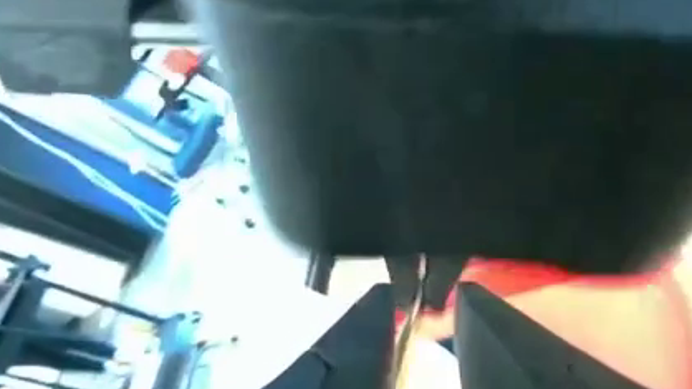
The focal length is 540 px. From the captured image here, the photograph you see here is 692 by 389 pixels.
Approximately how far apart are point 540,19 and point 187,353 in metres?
3.229

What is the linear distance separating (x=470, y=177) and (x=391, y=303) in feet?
0.136

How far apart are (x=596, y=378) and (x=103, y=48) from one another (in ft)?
0.327

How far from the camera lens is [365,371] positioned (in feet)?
0.222

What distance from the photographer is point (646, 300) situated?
268 millimetres

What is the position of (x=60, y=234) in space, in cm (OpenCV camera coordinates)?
(-180.7, 25.3, 341.4)

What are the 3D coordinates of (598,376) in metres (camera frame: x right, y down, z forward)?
(0.032, 0.023, 0.065)

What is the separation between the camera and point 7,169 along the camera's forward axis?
3322 millimetres

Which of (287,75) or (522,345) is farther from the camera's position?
(522,345)

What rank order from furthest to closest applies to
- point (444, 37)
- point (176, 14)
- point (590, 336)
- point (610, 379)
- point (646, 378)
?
point (590, 336) → point (646, 378) → point (176, 14) → point (610, 379) → point (444, 37)

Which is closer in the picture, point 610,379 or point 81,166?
point 610,379

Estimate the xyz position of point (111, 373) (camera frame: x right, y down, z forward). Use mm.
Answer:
(-1377, 1052, 3127)

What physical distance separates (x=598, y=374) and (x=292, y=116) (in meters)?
0.050

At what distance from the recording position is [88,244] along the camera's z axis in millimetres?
3448

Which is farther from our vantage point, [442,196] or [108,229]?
[108,229]

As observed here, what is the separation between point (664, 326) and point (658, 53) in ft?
0.863

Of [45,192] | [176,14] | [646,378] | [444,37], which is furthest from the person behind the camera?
[45,192]

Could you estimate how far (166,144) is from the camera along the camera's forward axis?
3.533 m

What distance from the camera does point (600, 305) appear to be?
0.944 feet

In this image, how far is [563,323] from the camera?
29.9cm

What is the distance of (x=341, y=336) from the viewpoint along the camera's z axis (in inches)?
3.08

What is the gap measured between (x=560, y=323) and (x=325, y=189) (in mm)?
279

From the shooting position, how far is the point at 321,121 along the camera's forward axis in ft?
0.174
